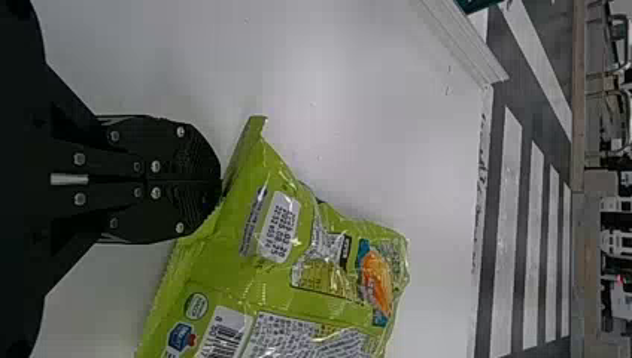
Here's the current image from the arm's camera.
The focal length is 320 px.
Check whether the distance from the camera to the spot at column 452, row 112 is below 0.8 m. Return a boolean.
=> True
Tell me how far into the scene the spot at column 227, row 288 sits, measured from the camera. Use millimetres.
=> Maybe 184 mm.
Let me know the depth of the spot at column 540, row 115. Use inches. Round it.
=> Somewhere near 156 in.
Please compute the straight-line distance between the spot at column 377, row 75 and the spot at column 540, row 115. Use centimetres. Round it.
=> Looks like 451 cm.
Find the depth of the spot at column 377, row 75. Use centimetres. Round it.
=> Close to 37 cm.
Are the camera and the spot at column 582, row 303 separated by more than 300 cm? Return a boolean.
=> True
